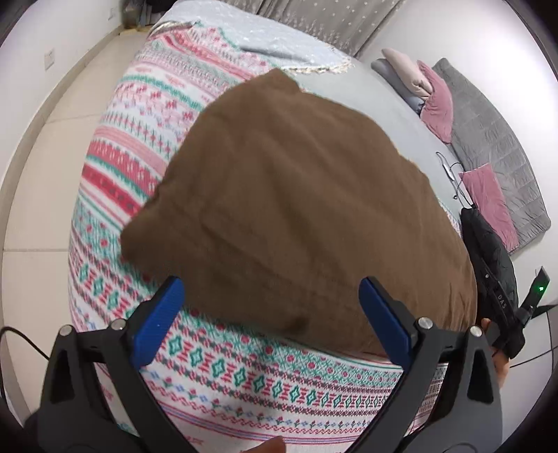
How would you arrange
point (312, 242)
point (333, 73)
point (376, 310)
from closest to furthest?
point (376, 310) → point (312, 242) → point (333, 73)

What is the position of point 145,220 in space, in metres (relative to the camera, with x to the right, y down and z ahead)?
(-0.084, -0.001, 0.126)

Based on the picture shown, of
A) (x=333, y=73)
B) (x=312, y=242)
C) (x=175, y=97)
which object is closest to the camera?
(x=312, y=242)

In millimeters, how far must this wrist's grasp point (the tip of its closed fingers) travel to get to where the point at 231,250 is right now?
33

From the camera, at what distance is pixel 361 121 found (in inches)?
12.01

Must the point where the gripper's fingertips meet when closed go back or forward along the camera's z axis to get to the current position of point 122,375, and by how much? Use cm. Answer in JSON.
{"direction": "back", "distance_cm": 9.5}

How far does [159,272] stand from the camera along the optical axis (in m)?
0.134

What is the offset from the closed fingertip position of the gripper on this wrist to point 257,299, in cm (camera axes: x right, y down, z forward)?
(-1.0, 2.0, 1.4)

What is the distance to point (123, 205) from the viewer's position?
15.8 cm

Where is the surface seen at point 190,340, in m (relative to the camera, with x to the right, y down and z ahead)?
(-0.063, 0.093, 0.139)

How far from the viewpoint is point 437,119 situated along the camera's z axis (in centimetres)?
111.8

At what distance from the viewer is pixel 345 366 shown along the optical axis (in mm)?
178

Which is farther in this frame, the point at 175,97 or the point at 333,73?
the point at 333,73

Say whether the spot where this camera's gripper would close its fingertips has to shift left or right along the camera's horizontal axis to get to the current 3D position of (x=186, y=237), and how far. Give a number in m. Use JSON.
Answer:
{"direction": "left", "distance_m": 0.056}

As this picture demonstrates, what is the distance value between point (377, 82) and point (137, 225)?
1406mm

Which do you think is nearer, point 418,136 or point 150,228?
point 150,228

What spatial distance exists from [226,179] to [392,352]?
0.499 feet

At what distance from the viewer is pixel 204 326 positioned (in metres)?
0.150

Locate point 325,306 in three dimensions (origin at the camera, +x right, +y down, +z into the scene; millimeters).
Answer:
(42, 66, 155)

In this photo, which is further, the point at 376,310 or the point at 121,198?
the point at 121,198

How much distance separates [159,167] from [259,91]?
14.5cm

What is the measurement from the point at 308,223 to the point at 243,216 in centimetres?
5.4

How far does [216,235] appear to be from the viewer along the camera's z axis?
140mm

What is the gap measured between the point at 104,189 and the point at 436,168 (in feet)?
3.389

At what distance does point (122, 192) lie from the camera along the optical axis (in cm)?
16.1

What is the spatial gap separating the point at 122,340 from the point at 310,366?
0.171 meters

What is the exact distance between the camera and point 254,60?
15.27 inches
